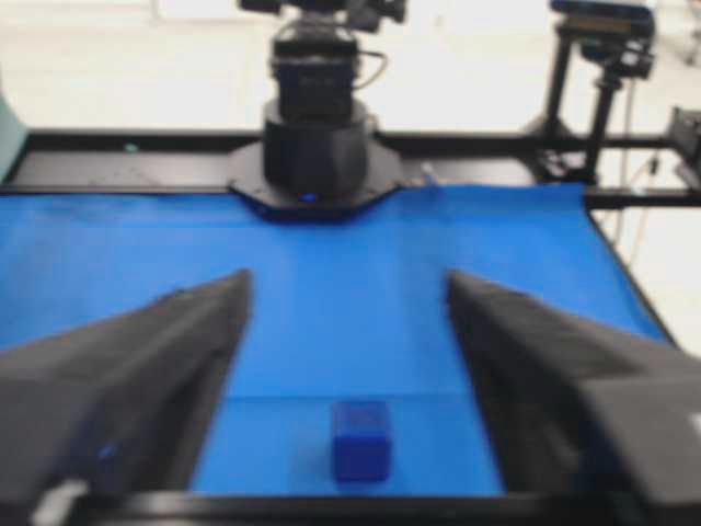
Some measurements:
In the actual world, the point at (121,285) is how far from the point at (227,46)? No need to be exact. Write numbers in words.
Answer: three hundred thirty-four centimetres
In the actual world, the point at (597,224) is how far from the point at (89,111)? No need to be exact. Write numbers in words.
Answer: two hundred sixty-six centimetres
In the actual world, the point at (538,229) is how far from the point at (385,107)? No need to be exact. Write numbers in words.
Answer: two hundred thirty-eight centimetres
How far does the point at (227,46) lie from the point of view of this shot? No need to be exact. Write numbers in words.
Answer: three hundred seventy-seven centimetres
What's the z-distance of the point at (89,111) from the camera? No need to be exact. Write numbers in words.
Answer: two hundred ninety-seven centimetres
